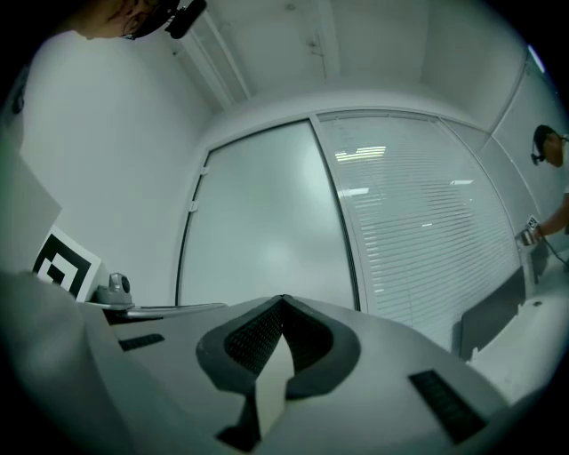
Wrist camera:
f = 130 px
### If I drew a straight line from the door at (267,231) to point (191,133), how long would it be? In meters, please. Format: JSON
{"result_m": 1.443}

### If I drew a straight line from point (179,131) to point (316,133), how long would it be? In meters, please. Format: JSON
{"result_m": 1.278}

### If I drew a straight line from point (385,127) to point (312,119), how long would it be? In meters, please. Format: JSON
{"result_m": 0.501}

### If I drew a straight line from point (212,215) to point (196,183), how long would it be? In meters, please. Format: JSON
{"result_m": 0.372}

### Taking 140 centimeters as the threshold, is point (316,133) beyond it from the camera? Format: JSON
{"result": false}

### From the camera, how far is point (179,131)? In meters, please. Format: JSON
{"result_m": 0.922}

